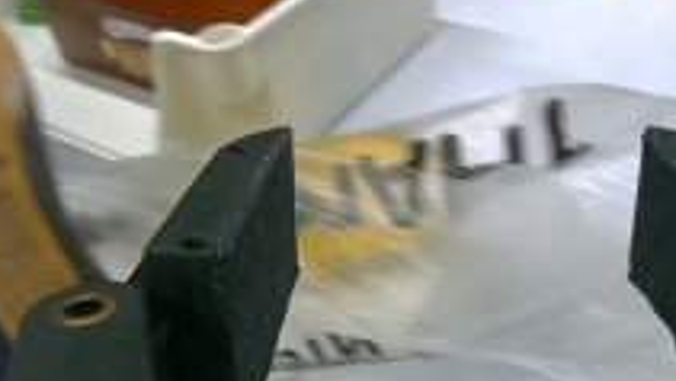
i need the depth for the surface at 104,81 around 40.4 centimeters
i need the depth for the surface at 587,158 around 15.8 centimeters
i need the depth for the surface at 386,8 around 34.1 centimeters
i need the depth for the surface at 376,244 around 18.1 centimeters
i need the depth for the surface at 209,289 around 7.4 centimeters
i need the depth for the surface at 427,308 around 17.4 centimeters
